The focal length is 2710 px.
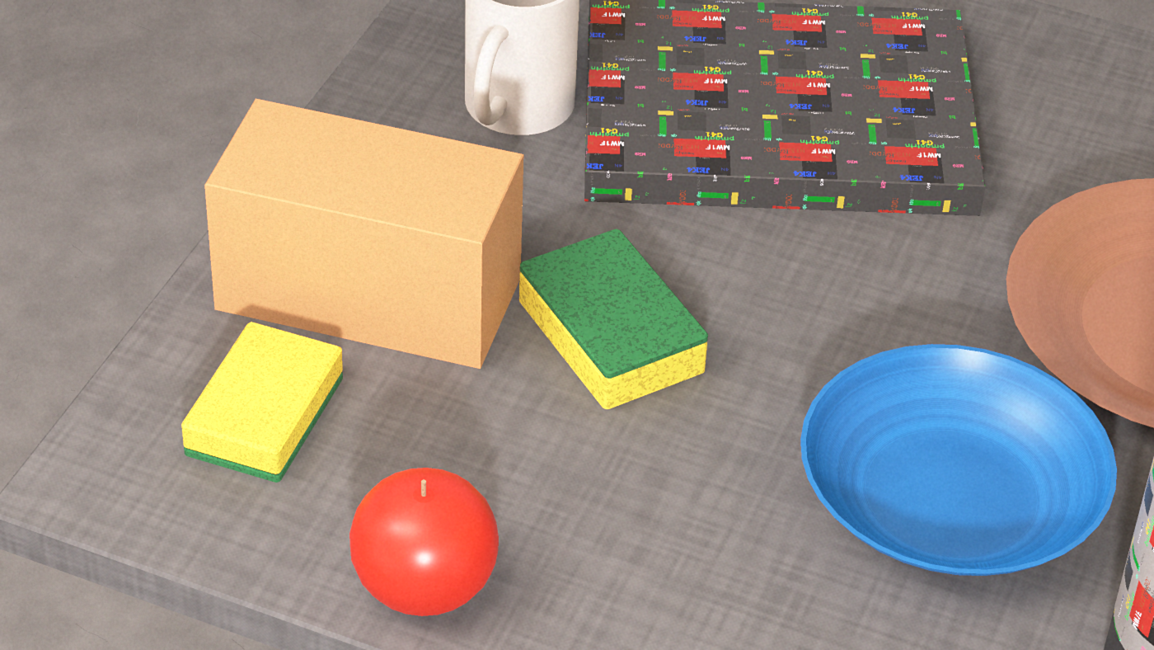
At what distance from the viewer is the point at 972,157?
5.580ft

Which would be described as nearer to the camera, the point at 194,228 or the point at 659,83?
the point at 659,83

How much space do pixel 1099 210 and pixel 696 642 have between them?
0.425 meters

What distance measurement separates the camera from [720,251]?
5.470ft

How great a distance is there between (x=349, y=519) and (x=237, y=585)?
75mm

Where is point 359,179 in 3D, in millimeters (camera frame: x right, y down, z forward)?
(-124, -83, 1553)

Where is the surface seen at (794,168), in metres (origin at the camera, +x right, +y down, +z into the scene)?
(0.135, -0.097, 1.687)

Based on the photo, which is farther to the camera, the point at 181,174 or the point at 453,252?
the point at 181,174

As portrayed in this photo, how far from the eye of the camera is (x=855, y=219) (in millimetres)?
1694

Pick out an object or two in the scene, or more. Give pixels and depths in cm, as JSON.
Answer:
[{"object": "box", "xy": [781, 107], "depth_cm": 173.0}]

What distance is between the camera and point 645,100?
1.731 meters

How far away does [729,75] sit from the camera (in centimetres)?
175.2

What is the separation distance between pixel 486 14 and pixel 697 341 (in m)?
0.266

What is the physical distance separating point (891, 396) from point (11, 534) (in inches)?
19.76

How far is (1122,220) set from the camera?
1.680 m

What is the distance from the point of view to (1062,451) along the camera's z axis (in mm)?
1531

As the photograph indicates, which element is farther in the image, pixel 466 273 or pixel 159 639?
pixel 159 639

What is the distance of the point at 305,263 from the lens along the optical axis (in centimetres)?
156.7
